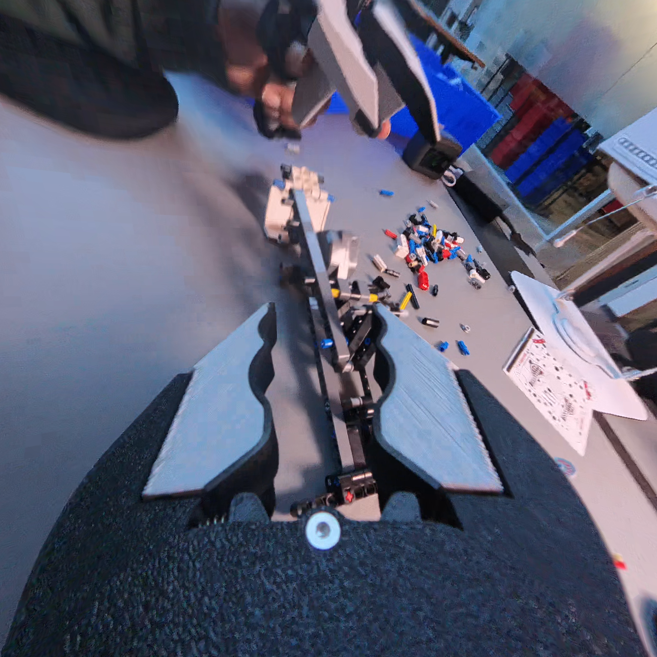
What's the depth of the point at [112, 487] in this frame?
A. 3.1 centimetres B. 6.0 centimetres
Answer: B.
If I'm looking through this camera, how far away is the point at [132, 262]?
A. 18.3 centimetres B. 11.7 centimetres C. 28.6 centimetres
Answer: A.
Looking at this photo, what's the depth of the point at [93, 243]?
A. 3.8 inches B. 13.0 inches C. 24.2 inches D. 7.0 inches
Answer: D.
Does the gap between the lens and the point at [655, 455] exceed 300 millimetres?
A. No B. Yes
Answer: B.
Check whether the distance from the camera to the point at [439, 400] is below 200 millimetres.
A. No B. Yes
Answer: B.
